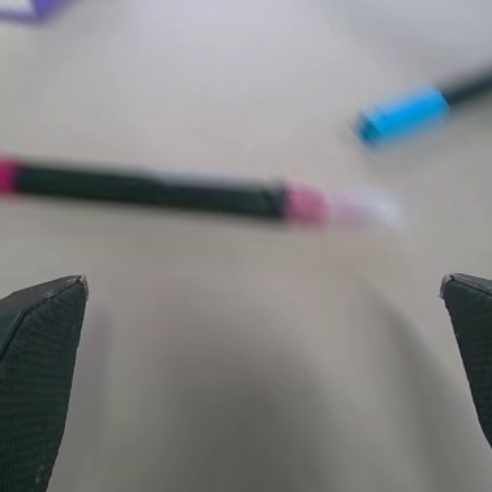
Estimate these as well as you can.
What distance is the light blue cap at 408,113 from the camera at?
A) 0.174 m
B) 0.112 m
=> A) 0.174 m
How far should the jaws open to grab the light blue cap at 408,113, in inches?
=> 0.4 in
